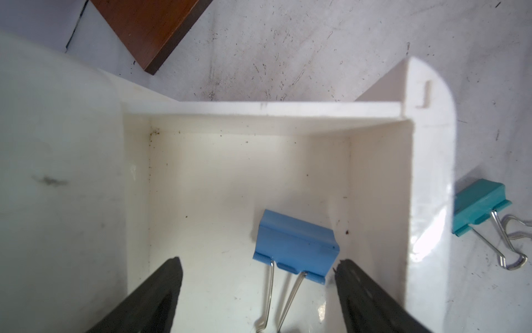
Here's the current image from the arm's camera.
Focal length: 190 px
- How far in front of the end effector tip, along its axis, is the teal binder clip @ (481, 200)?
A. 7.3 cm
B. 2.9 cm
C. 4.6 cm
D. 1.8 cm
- A. 7.3 cm
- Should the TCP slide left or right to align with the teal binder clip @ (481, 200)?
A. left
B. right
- B. right
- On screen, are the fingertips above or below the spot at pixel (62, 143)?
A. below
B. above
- A. below
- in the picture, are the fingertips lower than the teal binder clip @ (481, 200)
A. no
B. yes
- B. yes
